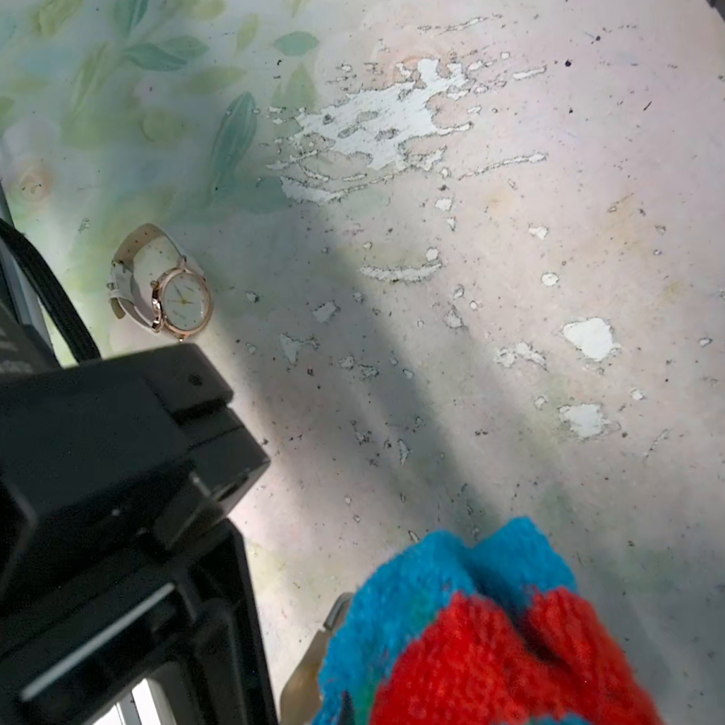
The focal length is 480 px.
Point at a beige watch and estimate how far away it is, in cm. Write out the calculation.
Position in the image: (171, 309)
Edge pixels: (117, 250), (197, 333)
Size in pixels = √((197 - 117)² + (333 - 250)²) = 115 px
Real size ≈ 6.5 cm
Depth = focal length · real size / size in pixels = 480 · 6.5 / 115 = 27.1 cm
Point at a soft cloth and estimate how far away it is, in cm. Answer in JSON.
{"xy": [476, 662], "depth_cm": 7.0}
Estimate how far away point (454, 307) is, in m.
0.229
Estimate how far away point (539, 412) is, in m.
0.215
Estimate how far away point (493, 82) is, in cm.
24.5
